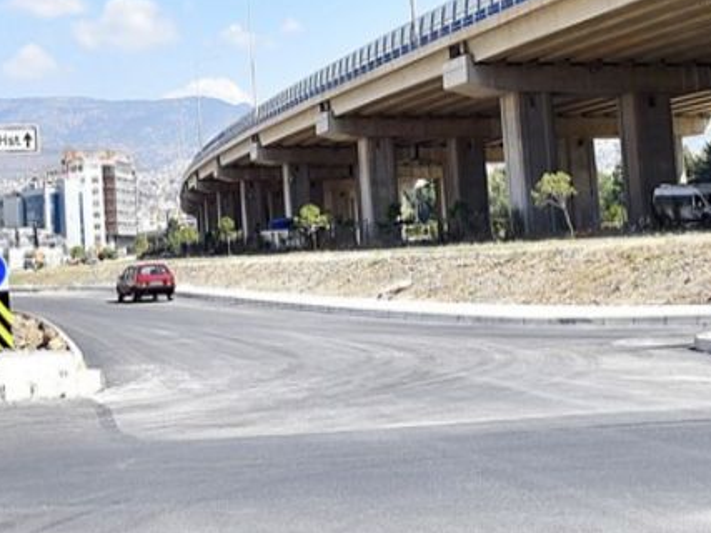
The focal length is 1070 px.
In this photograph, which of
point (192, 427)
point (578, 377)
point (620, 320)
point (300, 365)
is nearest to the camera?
point (192, 427)

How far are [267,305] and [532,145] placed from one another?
74.8 ft

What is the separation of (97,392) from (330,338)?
925cm

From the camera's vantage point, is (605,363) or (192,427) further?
(605,363)

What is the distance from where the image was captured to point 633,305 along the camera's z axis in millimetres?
30177

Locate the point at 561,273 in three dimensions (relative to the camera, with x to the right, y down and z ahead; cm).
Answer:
(681, 25, 3649)

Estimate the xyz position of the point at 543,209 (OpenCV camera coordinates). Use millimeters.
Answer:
(10166, -3130, 59682)

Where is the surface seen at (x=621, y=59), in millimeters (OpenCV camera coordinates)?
(14268, -11181, 59498)

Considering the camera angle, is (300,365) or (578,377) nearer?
(578,377)

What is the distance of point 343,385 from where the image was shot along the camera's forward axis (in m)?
15.3

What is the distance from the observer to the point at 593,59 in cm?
5877

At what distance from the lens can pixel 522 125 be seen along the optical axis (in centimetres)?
5920

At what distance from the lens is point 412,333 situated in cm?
2471

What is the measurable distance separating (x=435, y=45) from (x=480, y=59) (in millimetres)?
3312

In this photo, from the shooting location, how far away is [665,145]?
205ft

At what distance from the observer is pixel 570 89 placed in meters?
59.1

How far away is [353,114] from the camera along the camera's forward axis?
245 ft

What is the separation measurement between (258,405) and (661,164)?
177 feet

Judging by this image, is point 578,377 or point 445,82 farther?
point 445,82

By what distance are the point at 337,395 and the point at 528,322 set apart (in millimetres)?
13570

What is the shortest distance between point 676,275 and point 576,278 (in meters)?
4.42

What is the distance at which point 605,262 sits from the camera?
35.5 metres

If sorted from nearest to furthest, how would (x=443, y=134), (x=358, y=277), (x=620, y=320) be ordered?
(x=620, y=320)
(x=358, y=277)
(x=443, y=134)
